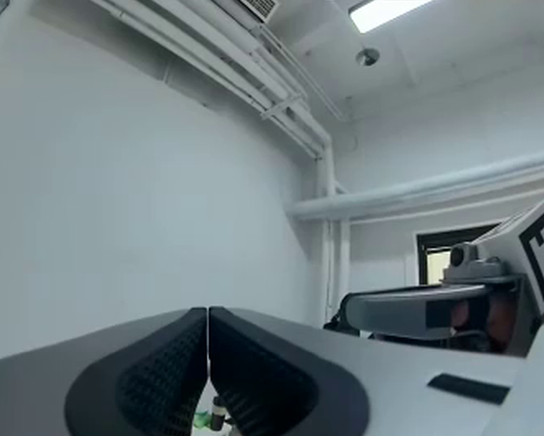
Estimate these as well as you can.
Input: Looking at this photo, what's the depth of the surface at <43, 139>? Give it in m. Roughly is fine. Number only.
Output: 0.9
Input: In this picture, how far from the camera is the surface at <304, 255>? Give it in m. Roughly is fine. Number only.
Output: 2.7
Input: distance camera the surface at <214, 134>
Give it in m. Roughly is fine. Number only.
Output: 1.9
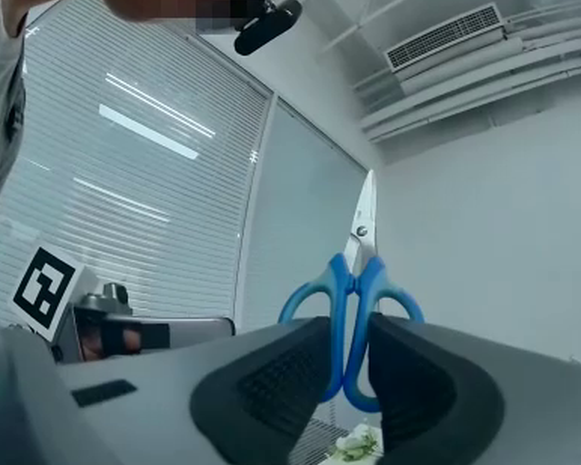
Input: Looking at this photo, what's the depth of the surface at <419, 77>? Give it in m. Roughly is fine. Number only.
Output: 1.3
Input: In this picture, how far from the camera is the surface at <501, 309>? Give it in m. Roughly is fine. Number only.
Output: 1.0
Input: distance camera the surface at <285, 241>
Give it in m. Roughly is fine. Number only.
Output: 1.1
